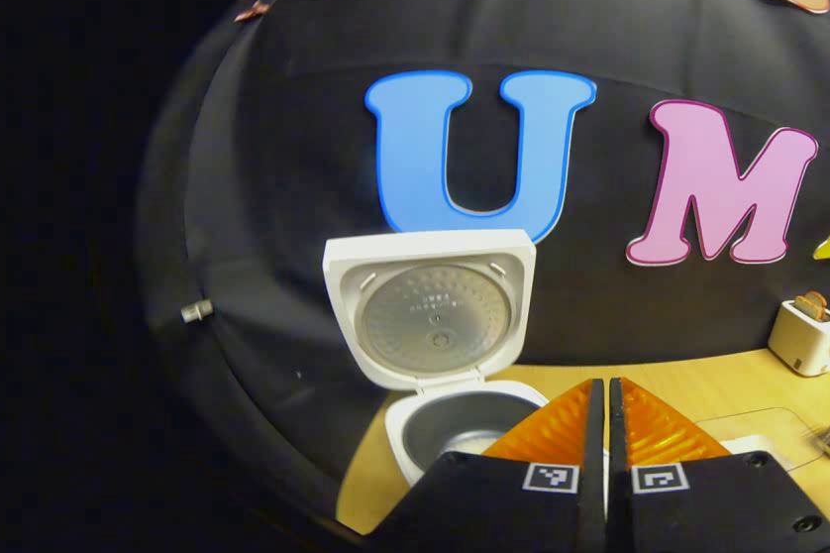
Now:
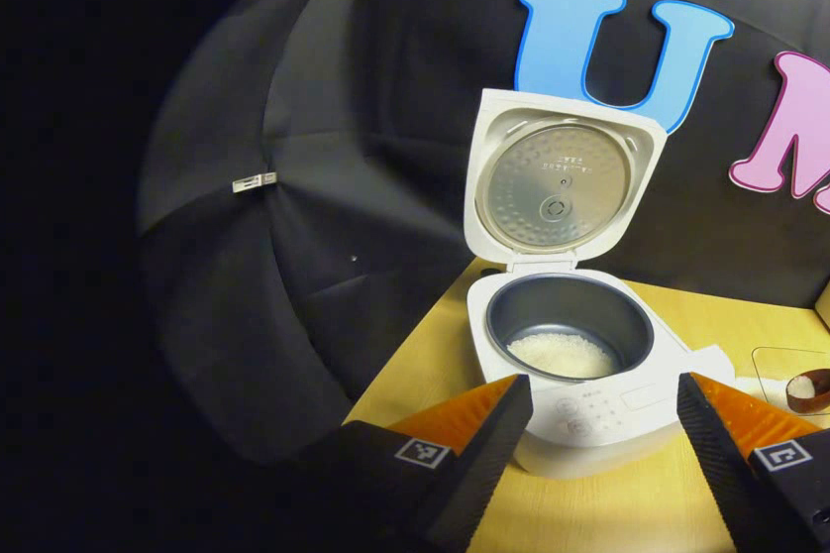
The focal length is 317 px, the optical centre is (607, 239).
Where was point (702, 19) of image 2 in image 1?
[558, 88]
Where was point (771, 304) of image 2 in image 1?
[719, 355]
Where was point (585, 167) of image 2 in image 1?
[455, 301]
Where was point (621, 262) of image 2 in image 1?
[551, 351]
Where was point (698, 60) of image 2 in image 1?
[562, 140]
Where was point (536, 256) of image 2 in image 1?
[441, 378]
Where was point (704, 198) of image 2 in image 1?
[609, 283]
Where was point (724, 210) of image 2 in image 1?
[636, 287]
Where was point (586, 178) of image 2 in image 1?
[460, 310]
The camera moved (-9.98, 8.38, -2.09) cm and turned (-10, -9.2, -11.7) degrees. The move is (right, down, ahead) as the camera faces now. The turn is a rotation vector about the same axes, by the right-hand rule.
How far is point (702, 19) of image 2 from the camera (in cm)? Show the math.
In image 1: (558, 88)
Lens distortion: too large to triangulate
Depth ≈ 35.5 cm
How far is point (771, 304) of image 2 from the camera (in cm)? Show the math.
In image 1: (719, 355)
Lens distortion: too large to triangulate
Depth ≈ 78.5 cm
